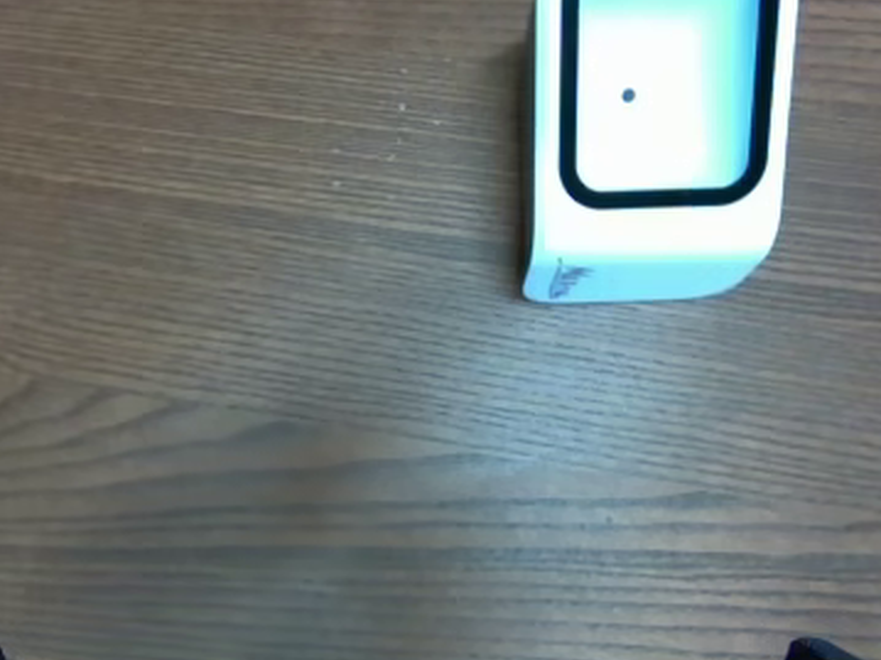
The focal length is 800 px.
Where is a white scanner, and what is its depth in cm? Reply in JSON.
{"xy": [663, 25], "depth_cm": 26.6}
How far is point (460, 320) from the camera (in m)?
0.346
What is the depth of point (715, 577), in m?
0.334
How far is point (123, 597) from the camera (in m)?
0.343
